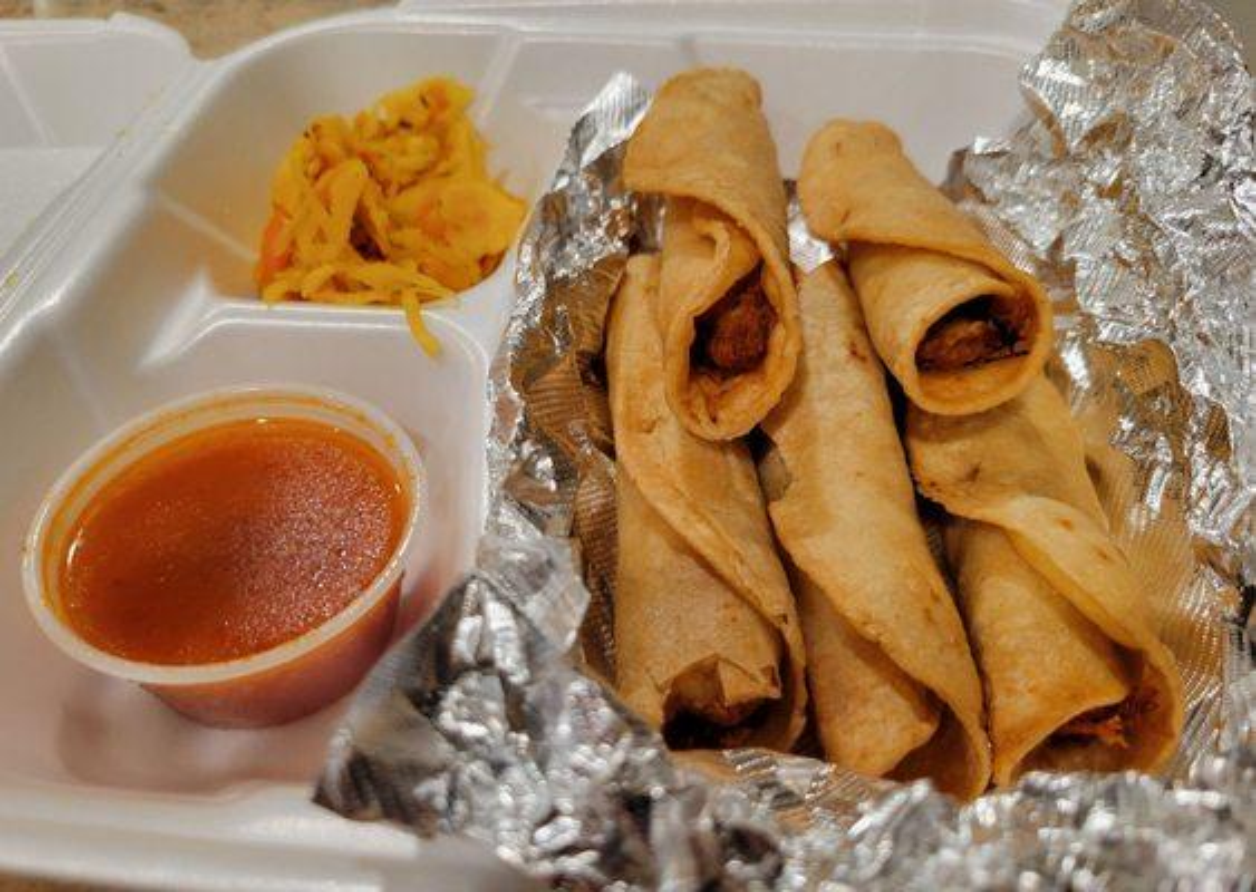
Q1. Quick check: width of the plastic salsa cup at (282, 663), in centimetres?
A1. That'd be about 6.9 centimetres.

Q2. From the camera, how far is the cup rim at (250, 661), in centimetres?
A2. About 27.7 centimetres from the camera.

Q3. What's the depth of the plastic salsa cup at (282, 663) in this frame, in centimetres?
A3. Roughly 27.8 centimetres from the viewpoint.

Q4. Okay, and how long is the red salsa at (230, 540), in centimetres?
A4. Maybe 6.8 centimetres.

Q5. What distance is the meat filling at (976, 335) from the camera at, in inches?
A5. Looks like 11.4 inches.

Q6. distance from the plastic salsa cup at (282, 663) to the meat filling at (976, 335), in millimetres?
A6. Somewhere around 139 millimetres.

